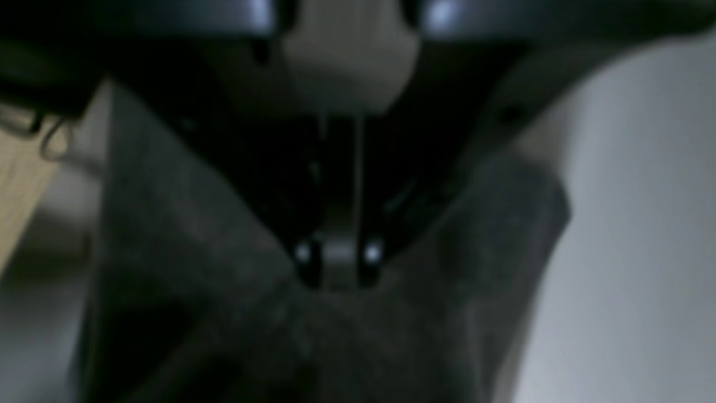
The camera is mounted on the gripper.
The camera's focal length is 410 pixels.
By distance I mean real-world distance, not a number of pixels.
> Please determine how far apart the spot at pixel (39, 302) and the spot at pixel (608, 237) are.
Roughly 0.224m.
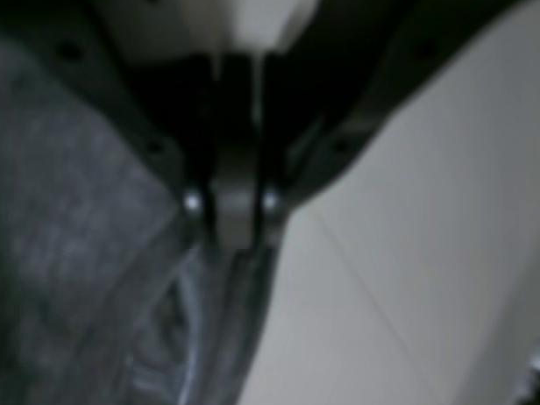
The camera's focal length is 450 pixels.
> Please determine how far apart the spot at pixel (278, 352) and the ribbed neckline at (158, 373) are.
Roughly 0.066m.
